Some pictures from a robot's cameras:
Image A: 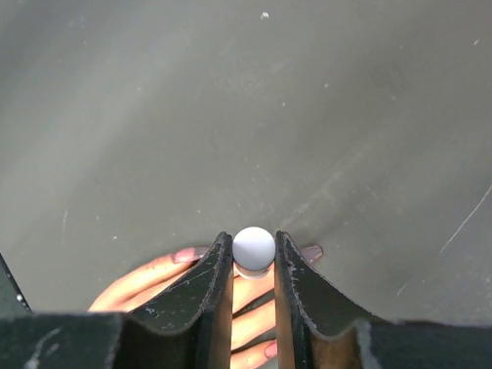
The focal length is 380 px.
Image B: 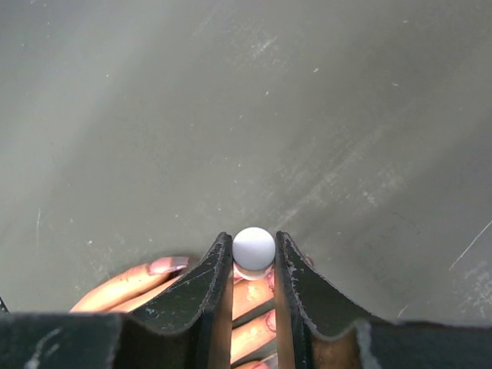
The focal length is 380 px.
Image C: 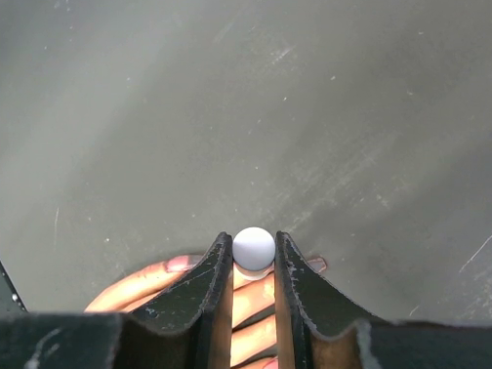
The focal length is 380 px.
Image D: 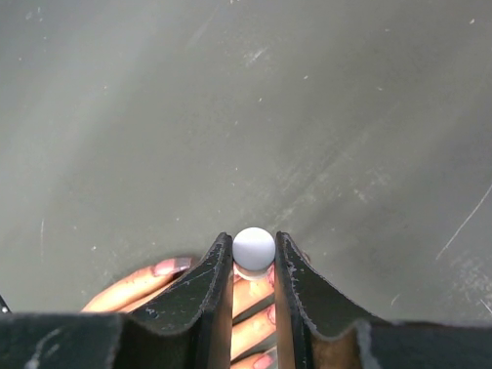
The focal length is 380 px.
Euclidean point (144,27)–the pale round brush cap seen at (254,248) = 176 millimeters.
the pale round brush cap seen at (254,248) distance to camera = 133 millimeters.
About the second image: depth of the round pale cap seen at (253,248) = 132 millimeters.
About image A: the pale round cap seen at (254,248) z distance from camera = 133 millimeters.
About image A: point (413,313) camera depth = 196 millimeters.
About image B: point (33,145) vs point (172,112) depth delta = 53 millimeters.
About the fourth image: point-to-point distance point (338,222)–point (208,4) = 145 millimeters.
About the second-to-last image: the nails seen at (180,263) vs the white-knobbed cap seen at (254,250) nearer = The white-knobbed cap.
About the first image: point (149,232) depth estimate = 268 millimeters.
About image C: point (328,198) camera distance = 197 millimeters.
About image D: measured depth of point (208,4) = 224 millimeters.
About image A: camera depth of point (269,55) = 240 millimeters.
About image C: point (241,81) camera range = 219 millimeters.
